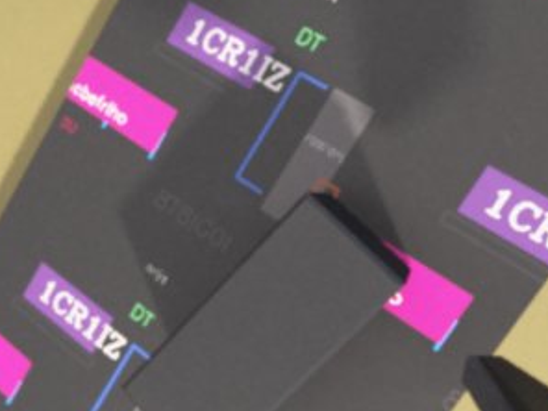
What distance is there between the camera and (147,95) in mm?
205

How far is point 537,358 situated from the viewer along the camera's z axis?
19.6 centimetres

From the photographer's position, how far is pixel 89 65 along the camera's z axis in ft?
0.688

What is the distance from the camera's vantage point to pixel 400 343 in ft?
0.620

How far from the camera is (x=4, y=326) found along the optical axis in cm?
21.7

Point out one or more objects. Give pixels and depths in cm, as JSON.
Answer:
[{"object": "book", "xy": [274, 93], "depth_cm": 19.6}, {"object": "block", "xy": [265, 330], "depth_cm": 15.7}]
